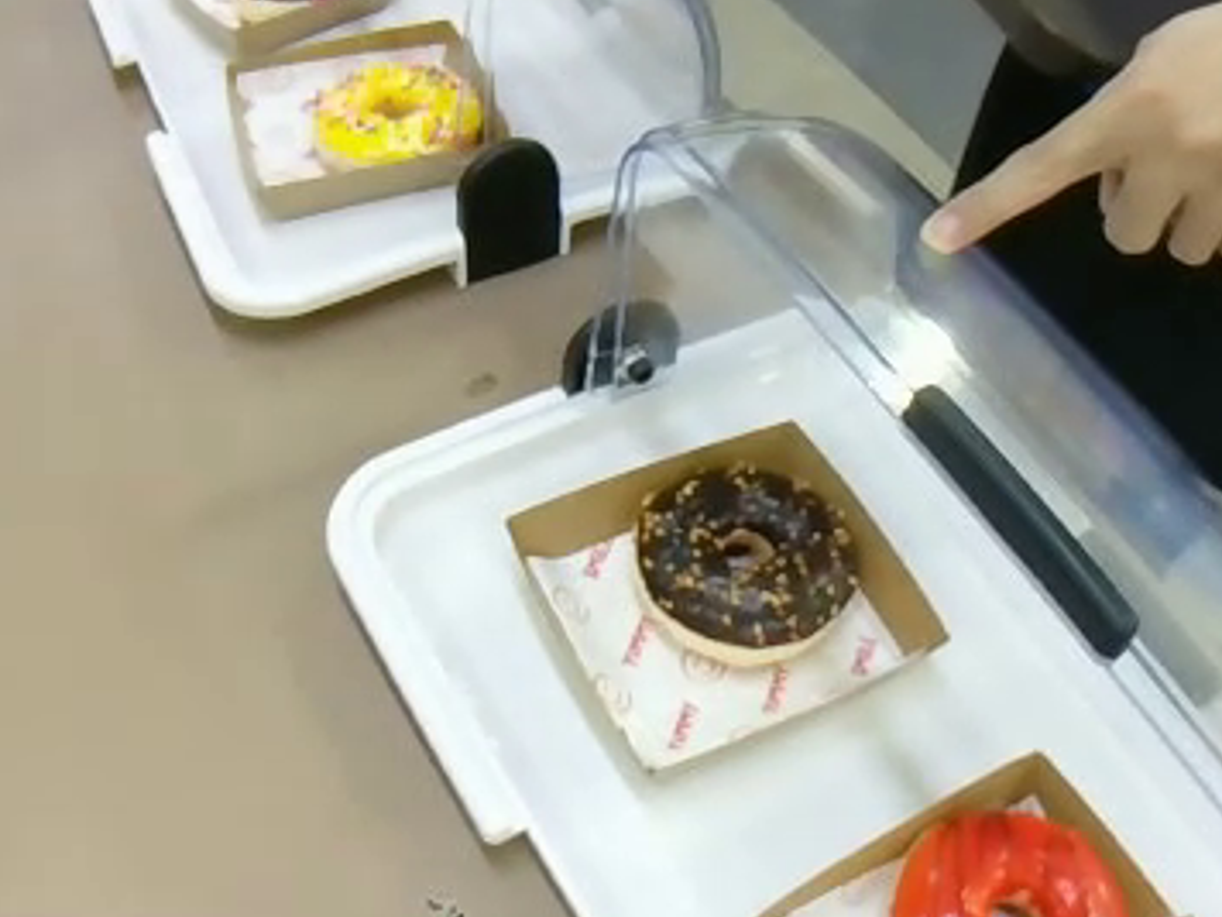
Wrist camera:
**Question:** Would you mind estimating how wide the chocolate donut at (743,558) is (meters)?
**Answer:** 0.090 meters

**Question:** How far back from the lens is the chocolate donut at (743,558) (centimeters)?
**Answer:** It's 52.4 centimeters away.

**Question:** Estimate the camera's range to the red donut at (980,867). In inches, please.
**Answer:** Roughly 17.4 inches from the viewpoint.

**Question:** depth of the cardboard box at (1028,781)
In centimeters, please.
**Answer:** It's 48.2 centimeters away.

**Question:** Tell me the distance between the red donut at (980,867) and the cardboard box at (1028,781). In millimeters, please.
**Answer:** I'd say 53 millimeters.

